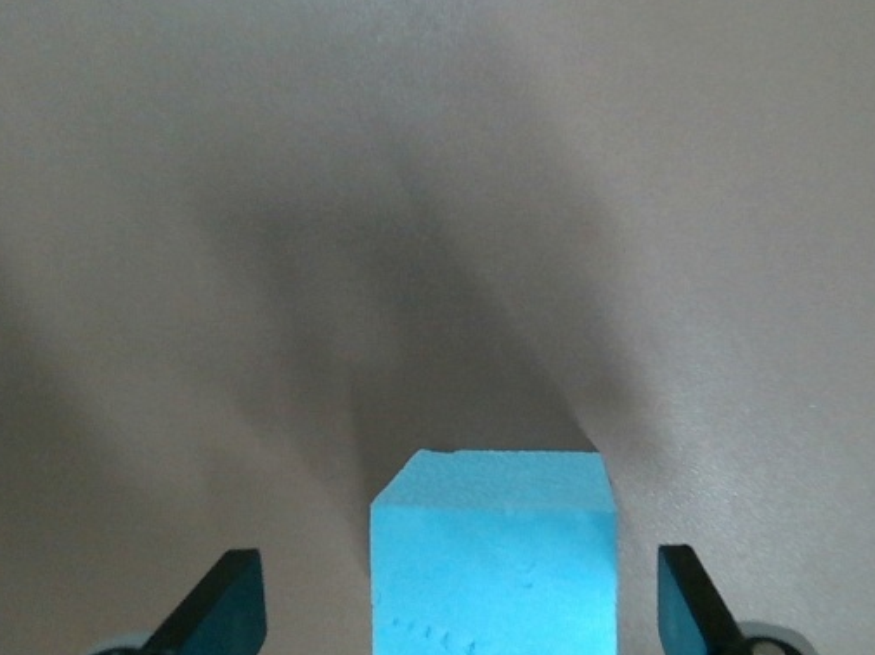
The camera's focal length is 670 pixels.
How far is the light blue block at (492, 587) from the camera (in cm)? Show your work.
Actual size ≈ 5.5 cm
Endpoints: (373, 587), (615, 587)
Apparent size = 615 − 373 = 242 px
Distance = focal length × actual size / apparent size = 670 × 5.5 / 242 = 15.2 cm
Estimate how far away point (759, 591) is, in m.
0.208
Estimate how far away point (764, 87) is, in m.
0.206
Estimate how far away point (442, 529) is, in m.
0.150
